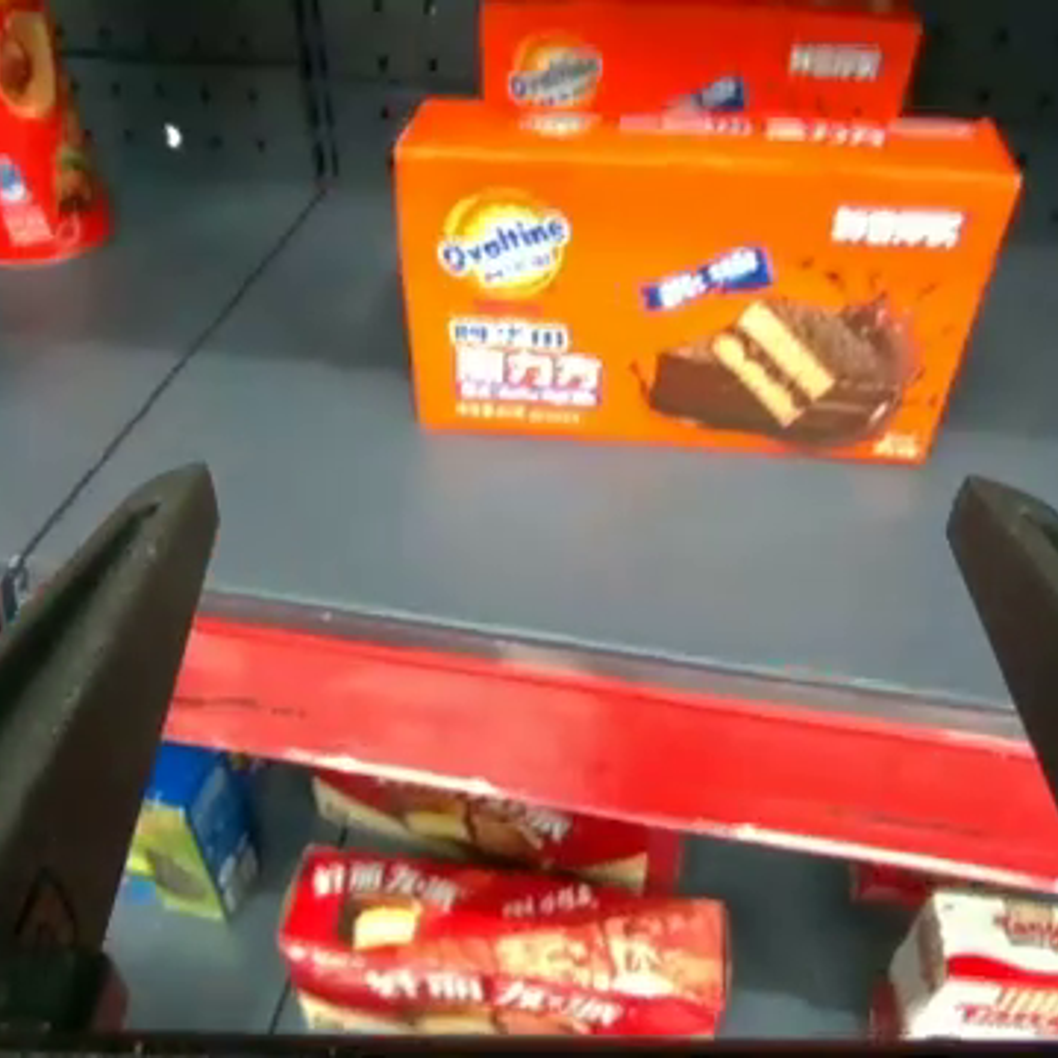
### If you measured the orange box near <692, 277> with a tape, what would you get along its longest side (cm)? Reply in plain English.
18.5 cm or so.

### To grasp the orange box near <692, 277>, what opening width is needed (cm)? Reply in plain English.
I'd estimate 11.0 cm.

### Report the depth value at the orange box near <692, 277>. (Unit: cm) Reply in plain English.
Roughly 31.0 cm from the viewpoint.

